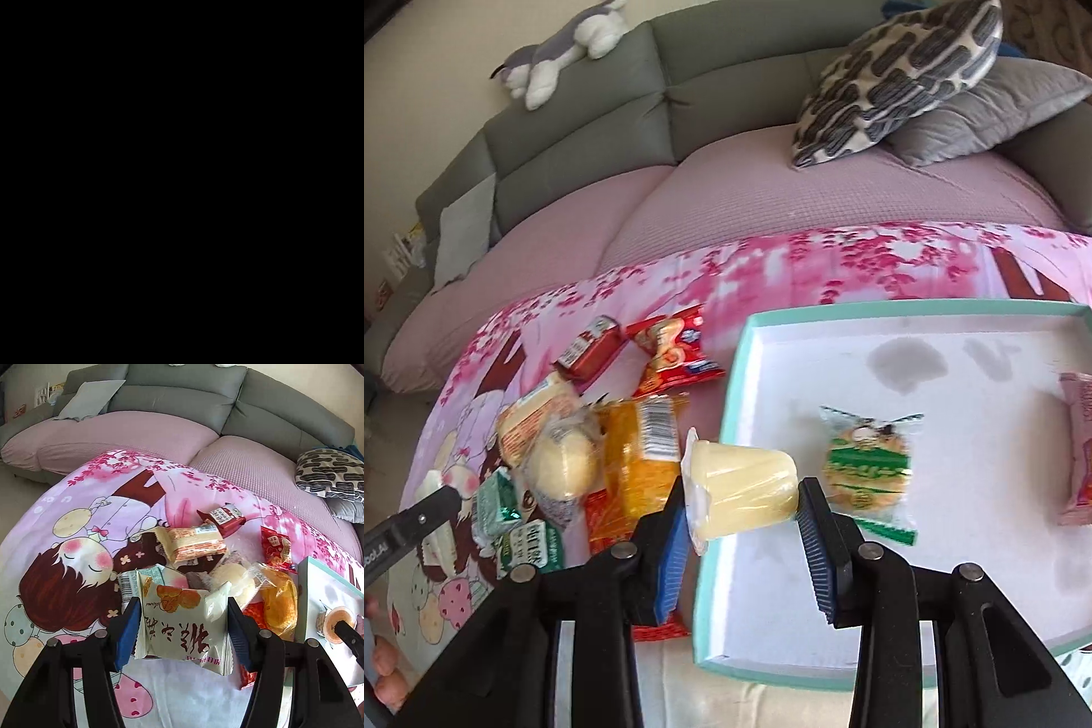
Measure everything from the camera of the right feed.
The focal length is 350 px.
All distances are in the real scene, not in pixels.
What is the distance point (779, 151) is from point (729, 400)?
506 mm

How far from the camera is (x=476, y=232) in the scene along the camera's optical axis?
38.43 inches

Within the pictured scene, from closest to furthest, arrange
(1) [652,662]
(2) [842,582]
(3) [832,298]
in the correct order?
(2) [842,582] → (1) [652,662] → (3) [832,298]

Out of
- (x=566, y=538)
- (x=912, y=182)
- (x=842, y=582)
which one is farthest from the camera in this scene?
(x=912, y=182)

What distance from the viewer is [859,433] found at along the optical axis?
17.8cm

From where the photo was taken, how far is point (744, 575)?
0.169 m

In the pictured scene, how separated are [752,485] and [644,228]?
490mm

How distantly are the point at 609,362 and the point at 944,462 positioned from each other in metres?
0.297

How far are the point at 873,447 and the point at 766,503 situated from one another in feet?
0.297

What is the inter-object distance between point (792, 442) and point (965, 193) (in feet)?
1.302

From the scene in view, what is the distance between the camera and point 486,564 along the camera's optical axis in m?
0.223

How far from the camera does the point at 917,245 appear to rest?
28.5cm

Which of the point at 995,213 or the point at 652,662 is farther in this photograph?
the point at 995,213

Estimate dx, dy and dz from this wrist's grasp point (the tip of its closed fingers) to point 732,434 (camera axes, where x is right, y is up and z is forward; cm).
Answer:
(-0.4, 0.5, 8.0)

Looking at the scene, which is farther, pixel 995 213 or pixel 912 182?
pixel 912 182

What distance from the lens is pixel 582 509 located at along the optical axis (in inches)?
9.04

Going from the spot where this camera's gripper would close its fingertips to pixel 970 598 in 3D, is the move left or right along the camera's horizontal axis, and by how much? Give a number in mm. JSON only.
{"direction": "right", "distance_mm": 45}

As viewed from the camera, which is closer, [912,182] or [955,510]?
[955,510]

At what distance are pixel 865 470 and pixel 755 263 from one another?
241 millimetres

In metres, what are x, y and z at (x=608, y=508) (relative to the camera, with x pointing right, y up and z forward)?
(-0.083, -0.096, 0.210)

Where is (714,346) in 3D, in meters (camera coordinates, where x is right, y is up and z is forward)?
(-0.011, 0.014, 0.288)

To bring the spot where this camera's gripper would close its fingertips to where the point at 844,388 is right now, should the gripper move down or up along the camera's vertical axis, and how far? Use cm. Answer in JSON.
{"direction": "up", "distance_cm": 3.3}

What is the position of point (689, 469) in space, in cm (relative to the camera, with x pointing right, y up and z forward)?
(-1.3, -3.5, 11.0)

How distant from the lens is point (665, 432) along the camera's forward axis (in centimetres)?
20.5

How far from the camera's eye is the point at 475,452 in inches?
11.94

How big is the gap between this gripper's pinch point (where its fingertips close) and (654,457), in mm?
83

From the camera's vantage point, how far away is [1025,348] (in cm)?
18.8
